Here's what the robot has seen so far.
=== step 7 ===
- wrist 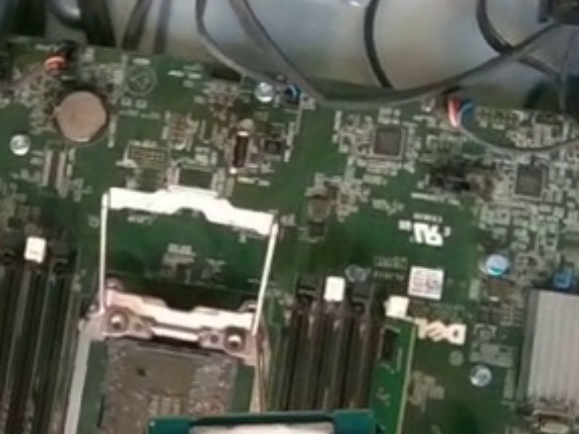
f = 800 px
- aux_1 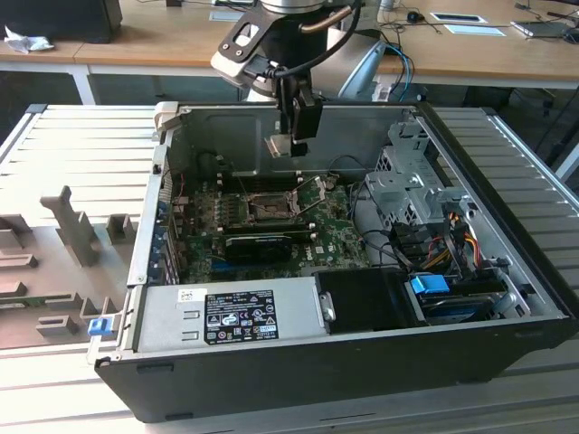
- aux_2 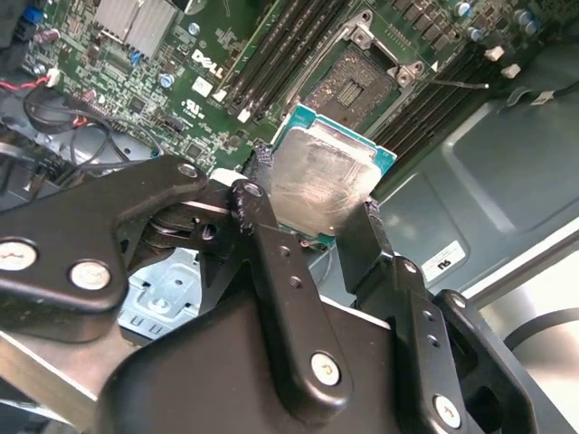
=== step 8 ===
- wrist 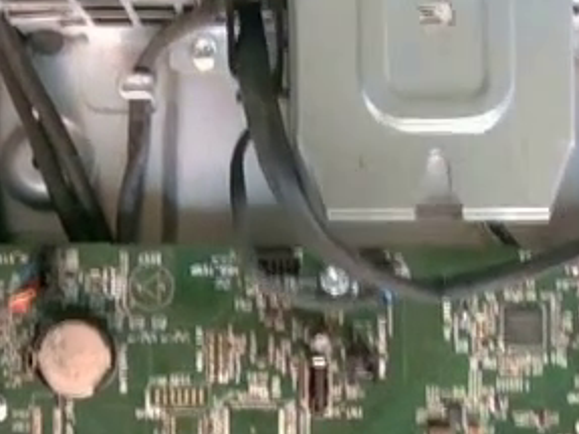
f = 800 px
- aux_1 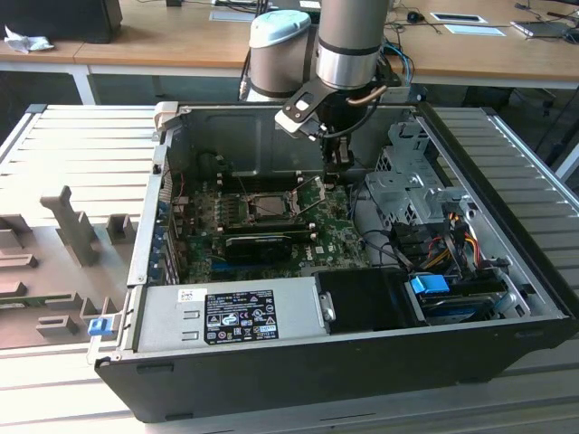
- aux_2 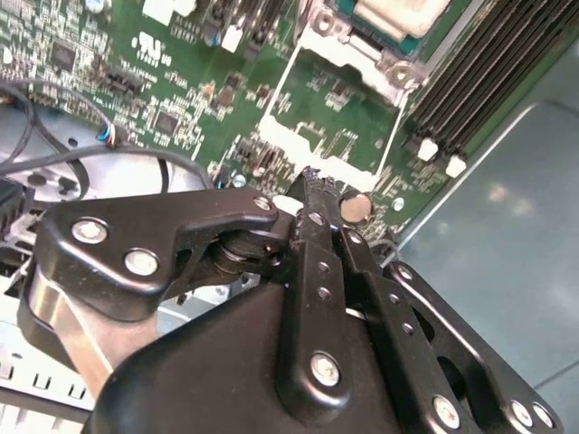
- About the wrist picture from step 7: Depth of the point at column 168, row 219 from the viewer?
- Looks like 31.8 cm.
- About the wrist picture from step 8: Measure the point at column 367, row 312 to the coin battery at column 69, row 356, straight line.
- It's about 8.2 cm.
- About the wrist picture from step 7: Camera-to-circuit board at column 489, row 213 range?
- The camera is 32.7 cm from the circuit board at column 489, row 213.
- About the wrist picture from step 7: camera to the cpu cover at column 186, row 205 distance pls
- Looks like 31.9 cm.
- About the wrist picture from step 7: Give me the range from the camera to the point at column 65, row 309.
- The camera is 31.0 cm from the point at column 65, row 309.
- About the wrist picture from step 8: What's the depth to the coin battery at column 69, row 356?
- About 21.3 cm.
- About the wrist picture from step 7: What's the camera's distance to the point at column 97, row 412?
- Estimated at 31.3 cm.
